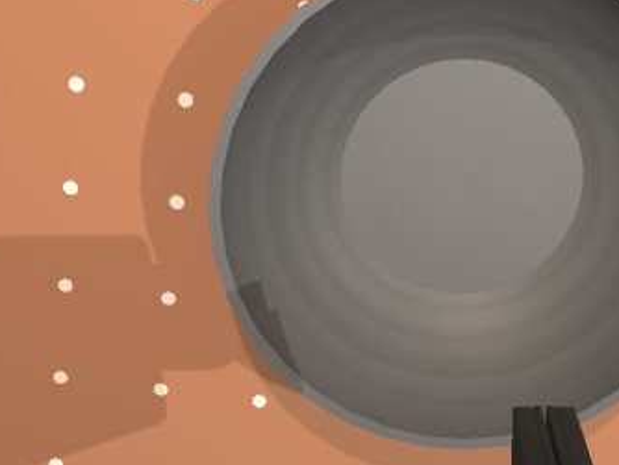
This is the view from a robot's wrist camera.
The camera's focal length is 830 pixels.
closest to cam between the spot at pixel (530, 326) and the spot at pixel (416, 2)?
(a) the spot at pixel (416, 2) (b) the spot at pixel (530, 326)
(a) the spot at pixel (416, 2)
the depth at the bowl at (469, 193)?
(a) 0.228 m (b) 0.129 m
(a) 0.228 m
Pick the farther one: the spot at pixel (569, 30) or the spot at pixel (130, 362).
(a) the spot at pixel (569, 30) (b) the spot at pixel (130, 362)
(b) the spot at pixel (130, 362)
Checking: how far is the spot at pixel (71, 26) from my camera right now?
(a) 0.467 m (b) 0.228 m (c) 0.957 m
(b) 0.228 m
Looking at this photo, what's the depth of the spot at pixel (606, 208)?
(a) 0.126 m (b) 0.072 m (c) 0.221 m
(c) 0.221 m
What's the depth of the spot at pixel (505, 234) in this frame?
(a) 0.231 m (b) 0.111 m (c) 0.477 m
(a) 0.231 m
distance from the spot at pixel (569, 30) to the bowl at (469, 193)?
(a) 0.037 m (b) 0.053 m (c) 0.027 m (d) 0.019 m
(b) 0.053 m
